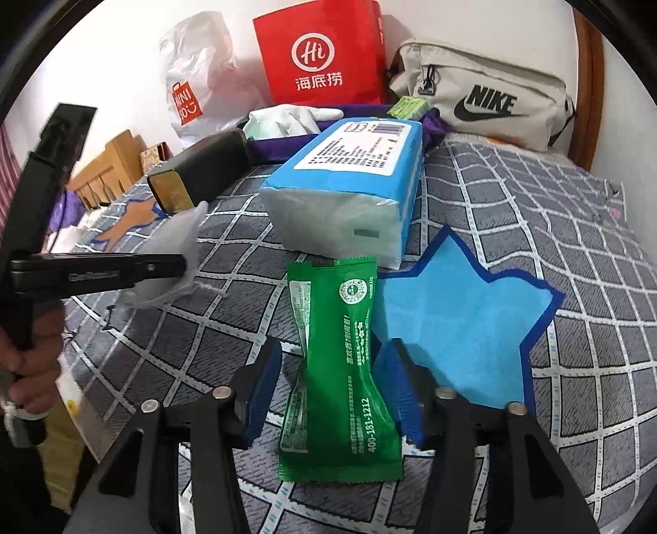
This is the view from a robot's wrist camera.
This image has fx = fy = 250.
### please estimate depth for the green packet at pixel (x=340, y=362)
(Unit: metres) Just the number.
0.116

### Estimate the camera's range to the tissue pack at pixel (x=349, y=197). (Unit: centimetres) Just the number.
13.0

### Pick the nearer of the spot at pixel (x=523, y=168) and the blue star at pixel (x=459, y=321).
blue star at pixel (x=459, y=321)

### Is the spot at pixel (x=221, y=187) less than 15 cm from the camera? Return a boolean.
False

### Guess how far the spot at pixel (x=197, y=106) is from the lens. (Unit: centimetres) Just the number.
37.6

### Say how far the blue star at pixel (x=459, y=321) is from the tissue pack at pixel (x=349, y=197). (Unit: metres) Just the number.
0.089

